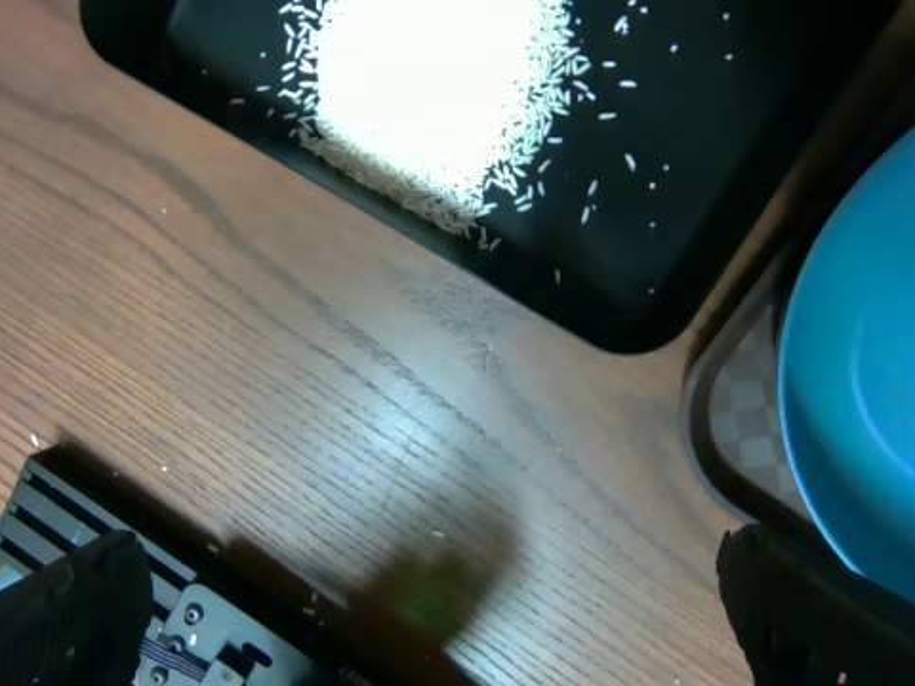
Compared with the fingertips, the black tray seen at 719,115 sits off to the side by 11.4 centimeters right.
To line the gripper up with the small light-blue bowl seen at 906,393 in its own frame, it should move 18.7 centimeters right and 5.1 centimeters down.
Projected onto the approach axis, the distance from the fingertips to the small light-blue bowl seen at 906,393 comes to 13.7 centimeters.
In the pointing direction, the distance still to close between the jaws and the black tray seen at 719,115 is 18.7 centimeters.
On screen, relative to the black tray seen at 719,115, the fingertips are lower.
